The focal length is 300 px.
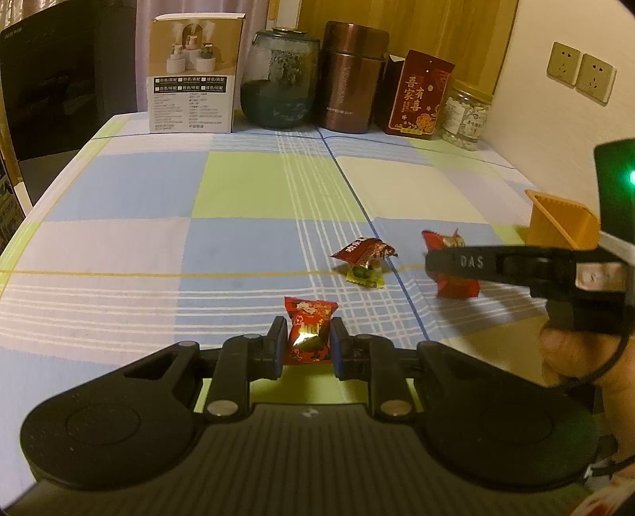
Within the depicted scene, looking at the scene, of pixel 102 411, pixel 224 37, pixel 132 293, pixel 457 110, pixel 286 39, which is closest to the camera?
pixel 102 411

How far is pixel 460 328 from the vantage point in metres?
0.211

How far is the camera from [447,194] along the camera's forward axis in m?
0.375

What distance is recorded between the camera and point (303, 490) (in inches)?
1.50

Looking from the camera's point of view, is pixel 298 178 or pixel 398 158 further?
pixel 398 158

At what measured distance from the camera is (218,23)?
29.6 centimetres

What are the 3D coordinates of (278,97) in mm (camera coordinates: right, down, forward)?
(-47, -236, 412)

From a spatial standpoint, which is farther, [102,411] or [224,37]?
[224,37]

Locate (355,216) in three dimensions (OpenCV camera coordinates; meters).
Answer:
(0.049, -0.037, 0.305)

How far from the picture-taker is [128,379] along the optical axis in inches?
2.47

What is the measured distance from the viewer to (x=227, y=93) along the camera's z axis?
0.373m

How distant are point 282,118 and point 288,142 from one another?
0.052 meters

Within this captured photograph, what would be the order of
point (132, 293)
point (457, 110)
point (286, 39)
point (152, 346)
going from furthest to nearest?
point (457, 110)
point (286, 39)
point (132, 293)
point (152, 346)

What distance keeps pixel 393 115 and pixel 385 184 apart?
0.207 metres

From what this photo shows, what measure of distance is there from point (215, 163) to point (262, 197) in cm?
9.3

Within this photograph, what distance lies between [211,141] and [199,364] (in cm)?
37.0

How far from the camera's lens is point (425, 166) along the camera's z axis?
1.411 ft

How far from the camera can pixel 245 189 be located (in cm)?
30.8

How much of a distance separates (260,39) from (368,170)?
0.259m

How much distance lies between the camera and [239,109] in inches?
18.99

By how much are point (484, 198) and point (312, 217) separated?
11.28 inches

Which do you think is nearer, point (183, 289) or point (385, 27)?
point (183, 289)

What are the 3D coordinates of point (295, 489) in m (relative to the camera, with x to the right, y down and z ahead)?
(-0.002, 0.040, 0.039)
